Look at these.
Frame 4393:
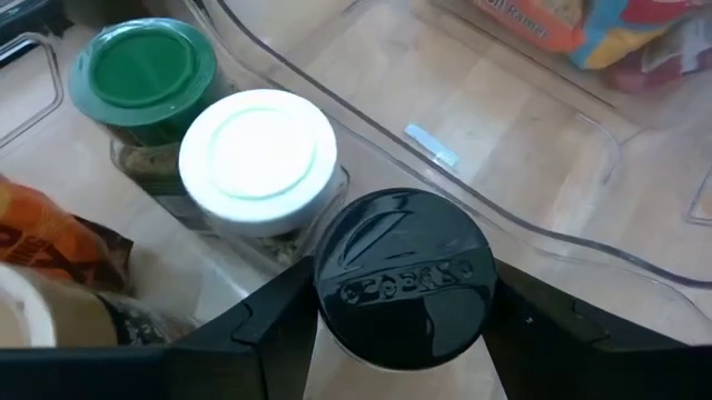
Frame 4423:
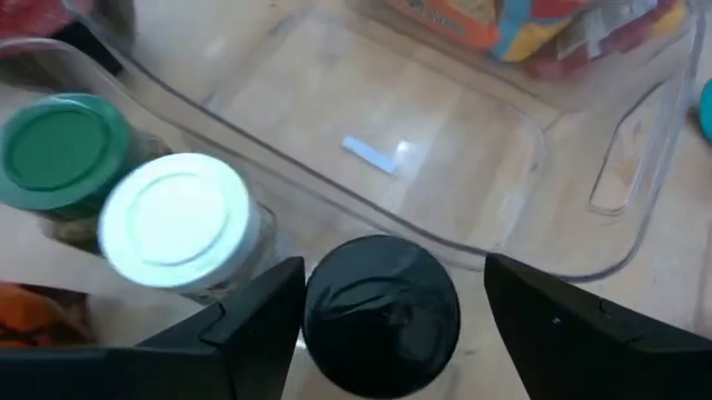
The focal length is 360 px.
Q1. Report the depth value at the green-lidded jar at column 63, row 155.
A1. 4.6 inches

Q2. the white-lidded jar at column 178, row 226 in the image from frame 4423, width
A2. 1.8 inches

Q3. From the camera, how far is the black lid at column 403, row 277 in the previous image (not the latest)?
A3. 3.2 inches

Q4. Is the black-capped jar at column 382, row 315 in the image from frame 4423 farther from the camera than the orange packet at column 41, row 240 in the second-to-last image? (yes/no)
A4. No

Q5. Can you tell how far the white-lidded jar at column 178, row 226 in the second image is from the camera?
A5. 4.3 inches

